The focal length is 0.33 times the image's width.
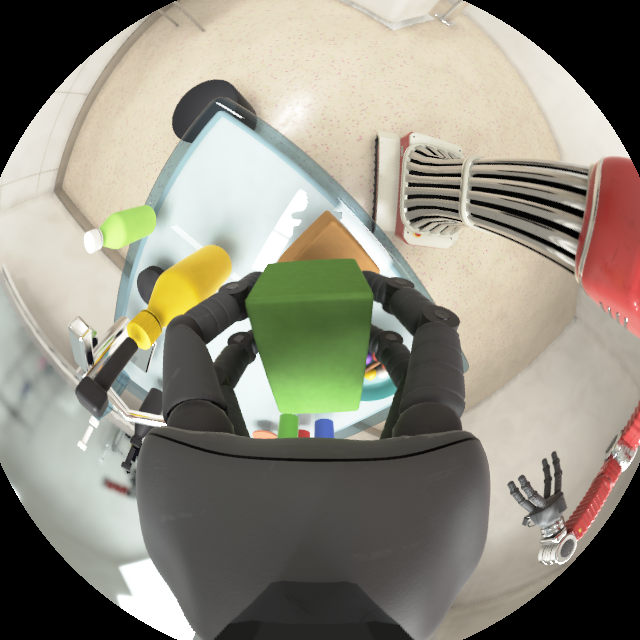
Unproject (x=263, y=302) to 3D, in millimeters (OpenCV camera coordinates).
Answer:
(-24, -7, 86)

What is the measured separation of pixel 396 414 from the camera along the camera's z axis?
0.269 ft

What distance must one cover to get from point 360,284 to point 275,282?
0.040 metres

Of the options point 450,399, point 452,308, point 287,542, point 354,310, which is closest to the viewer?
point 287,542

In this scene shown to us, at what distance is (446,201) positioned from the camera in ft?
1.595

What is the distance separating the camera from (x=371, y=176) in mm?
875

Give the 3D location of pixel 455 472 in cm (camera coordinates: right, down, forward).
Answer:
(2.3, 2.6, 2.4)

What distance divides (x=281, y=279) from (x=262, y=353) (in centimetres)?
3.8

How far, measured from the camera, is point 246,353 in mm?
120

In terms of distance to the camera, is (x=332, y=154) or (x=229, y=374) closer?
(x=229, y=374)

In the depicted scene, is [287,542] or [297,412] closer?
[287,542]

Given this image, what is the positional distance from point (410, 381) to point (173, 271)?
24.3 centimetres

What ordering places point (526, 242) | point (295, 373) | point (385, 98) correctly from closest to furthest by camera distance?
point (295, 373) < point (526, 242) < point (385, 98)

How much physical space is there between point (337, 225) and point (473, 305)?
1607mm

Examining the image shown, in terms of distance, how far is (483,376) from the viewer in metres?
1.788

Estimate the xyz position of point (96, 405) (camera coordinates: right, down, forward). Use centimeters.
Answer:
(-15.3, 5.9, 7.7)

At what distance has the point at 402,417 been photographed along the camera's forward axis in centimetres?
4.6

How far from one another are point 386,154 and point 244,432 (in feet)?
3.482

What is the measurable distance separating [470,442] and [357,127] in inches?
47.49

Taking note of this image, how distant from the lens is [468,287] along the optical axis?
121.3cm

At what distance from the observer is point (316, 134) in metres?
0.751

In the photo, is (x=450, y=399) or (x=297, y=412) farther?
(x=297, y=412)

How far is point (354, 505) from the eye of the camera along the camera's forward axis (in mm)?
22
